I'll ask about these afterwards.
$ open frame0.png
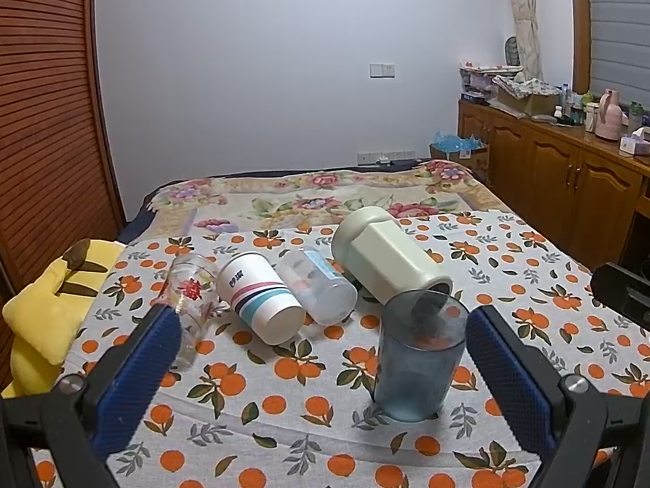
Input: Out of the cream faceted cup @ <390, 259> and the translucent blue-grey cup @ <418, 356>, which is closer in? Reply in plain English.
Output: Comparing the cream faceted cup @ <390, 259> and the translucent blue-grey cup @ <418, 356>, the smaller distance from the camera belongs to the translucent blue-grey cup.
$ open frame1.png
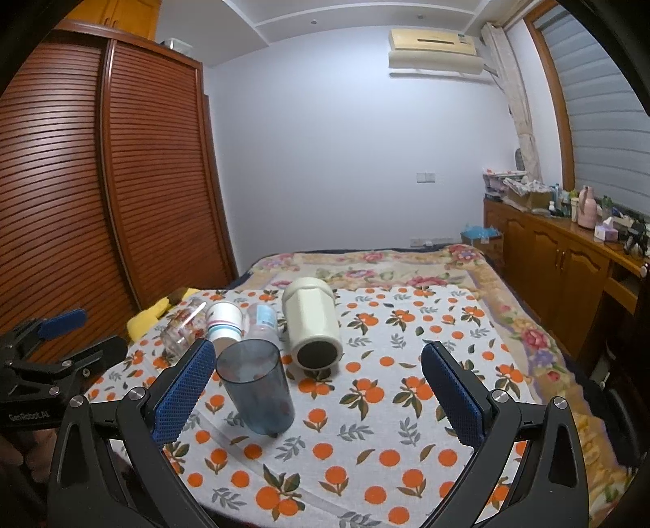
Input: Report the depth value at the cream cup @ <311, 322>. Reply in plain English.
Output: The camera is separated from the cream cup @ <311, 322> by 32.5 centimeters.
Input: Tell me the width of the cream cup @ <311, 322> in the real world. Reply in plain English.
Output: The real-world width of the cream cup @ <311, 322> is close to 7.1 centimeters.
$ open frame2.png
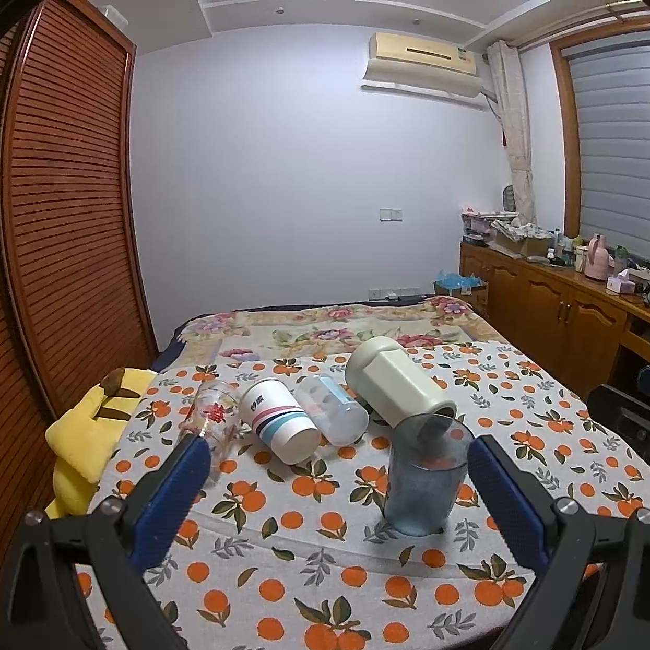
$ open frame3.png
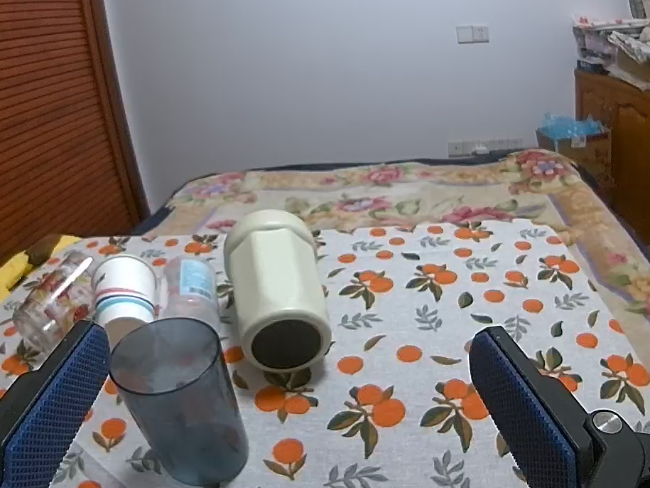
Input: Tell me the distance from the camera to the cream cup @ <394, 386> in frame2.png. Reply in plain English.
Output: Seen from the camera, the cream cup @ <394, 386> in frame2.png lies at a depth of 35.8 centimeters.
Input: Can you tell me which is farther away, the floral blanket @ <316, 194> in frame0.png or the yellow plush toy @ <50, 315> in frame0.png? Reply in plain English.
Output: Of the two, the floral blanket @ <316, 194> in frame0.png and the yellow plush toy @ <50, 315> in frame0.png, the farther is the floral blanket.
